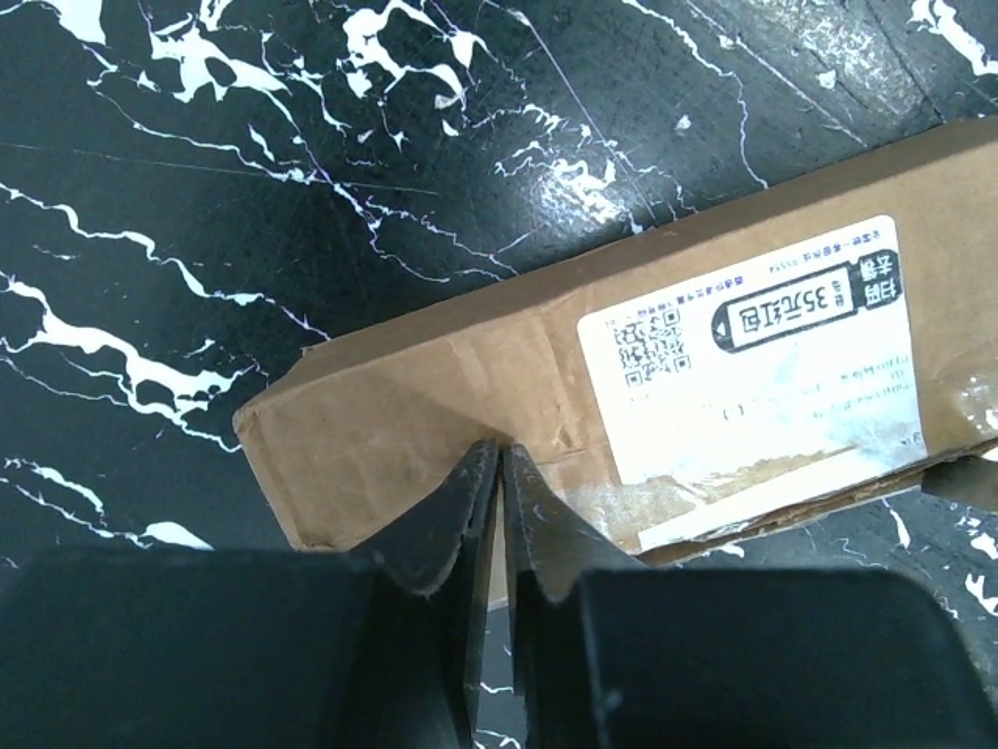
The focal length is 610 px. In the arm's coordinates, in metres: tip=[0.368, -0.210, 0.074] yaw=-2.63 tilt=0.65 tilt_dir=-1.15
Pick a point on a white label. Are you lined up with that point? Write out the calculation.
White label: pixel (774, 358)
Going straight down, the gripper lands at: (482, 393)
Error right in the picture ≈ 0.064 m
Error up in the picture ≈ 0.027 m
Picture right, in the arm's axes = (cos(yaw), sin(yaw)) = (cos(-2.63), sin(-2.63)) = (-0.872, -0.490)
Picture up, in the arm's axes = (-sin(yaw), cos(yaw)) = (0.490, -0.872)
Move = error right * picture right + error up * picture up = 0.064 * (-0.872, -0.490) + 0.027 * (0.490, -0.872) = (-0.043, -0.055) m
Target = tip + move = (0.368, -0.210) + (-0.043, -0.055) = (0.325, -0.265) m
Length of the move = sqrt((-0.043)^2 + (-0.055)^2) = 0.070 m
Lined up (within 0.02 m)? 0.070 >= 0.02, so no
